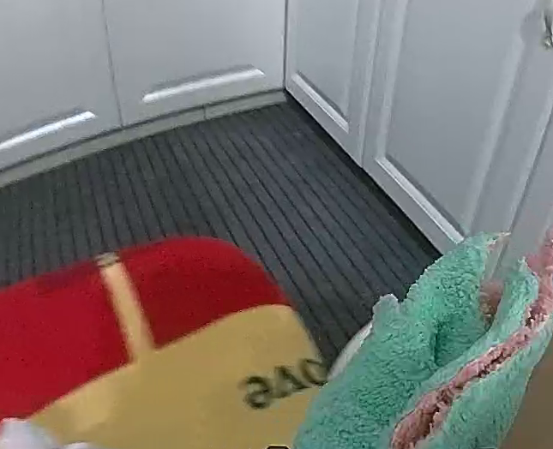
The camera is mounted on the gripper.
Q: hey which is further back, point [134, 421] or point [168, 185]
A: point [168, 185]
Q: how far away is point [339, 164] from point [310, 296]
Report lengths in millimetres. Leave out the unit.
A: 433
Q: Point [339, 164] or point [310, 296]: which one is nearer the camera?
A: point [310, 296]
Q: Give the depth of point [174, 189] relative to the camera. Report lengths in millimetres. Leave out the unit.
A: 1242
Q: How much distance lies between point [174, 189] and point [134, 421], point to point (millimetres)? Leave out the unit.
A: 1040
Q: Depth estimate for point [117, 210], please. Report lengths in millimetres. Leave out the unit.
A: 1199
